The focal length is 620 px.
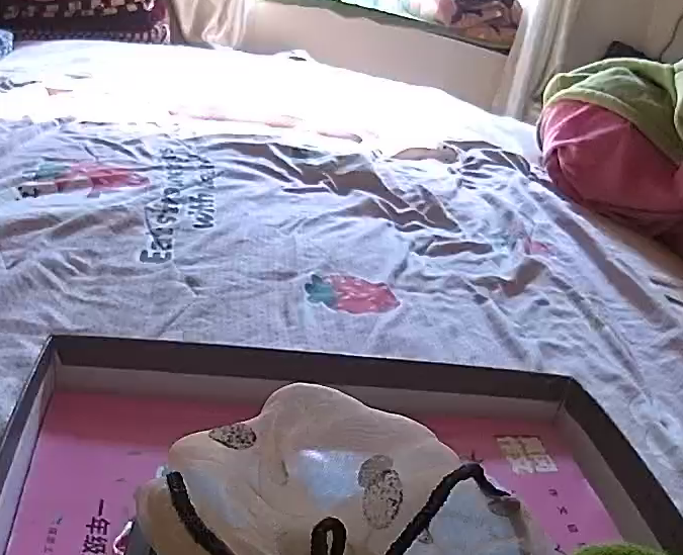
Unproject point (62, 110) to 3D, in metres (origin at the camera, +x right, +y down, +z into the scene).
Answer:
(-0.344, -0.225, 0.725)

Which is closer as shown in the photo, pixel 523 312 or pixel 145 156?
pixel 523 312

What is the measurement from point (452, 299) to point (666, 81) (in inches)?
29.56

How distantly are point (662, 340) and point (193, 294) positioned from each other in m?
0.418

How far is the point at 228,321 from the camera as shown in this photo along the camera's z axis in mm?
390

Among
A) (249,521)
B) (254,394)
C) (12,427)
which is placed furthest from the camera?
(254,394)

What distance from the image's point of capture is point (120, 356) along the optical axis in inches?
11.75

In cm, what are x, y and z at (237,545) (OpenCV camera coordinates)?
(-1.4, 3.9, 8.3)

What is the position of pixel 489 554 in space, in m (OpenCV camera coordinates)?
(0.031, 0.052, 0.111)

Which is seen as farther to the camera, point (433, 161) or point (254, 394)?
point (433, 161)

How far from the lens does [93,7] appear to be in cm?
161.2

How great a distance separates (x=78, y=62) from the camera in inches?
46.93

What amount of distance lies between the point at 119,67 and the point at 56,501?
1120 mm

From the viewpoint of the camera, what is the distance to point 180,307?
0.394m

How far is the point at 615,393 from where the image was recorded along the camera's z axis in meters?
0.424

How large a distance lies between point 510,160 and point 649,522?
0.753m

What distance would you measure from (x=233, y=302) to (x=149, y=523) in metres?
0.325

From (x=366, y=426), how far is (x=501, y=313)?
0.407 meters

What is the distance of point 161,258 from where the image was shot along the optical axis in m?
0.444

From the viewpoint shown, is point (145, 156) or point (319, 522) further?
point (145, 156)

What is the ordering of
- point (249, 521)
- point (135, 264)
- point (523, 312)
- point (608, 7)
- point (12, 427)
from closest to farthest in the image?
point (249, 521)
point (12, 427)
point (135, 264)
point (523, 312)
point (608, 7)

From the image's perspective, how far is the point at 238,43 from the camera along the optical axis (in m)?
2.512

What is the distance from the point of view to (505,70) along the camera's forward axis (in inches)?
116.98
